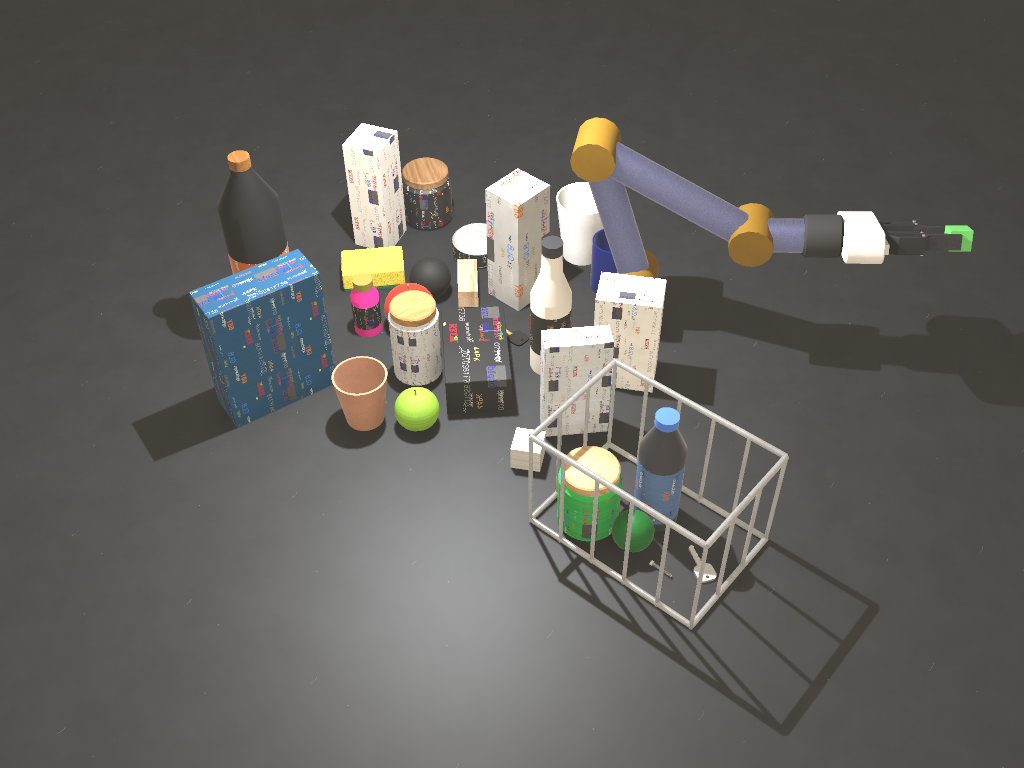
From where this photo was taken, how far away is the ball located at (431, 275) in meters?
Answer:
around 1.77 metres
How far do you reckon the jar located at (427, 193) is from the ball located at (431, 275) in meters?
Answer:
around 0.19 metres
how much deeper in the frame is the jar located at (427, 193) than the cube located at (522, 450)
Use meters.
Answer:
around 0.35 metres
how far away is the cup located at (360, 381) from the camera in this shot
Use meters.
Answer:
around 1.62 metres
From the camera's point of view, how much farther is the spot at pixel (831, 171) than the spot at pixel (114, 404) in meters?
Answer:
around 0.40 metres
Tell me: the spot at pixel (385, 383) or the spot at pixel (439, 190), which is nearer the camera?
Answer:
the spot at pixel (385, 383)
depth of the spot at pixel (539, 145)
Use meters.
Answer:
around 2.12 metres
